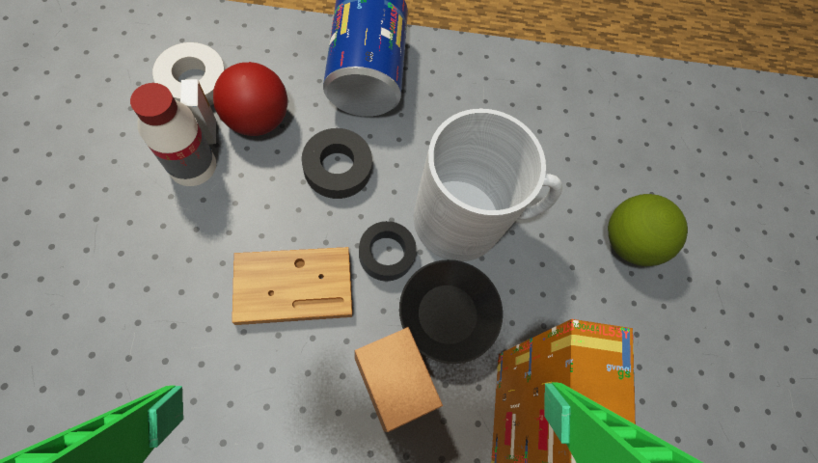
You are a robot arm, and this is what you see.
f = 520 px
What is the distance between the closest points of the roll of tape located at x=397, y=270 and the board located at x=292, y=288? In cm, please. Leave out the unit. 0.9
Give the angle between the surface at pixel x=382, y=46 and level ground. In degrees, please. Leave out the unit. 25
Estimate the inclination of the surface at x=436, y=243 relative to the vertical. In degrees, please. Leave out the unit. 1
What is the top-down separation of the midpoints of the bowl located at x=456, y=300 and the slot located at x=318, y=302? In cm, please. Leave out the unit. 11.3
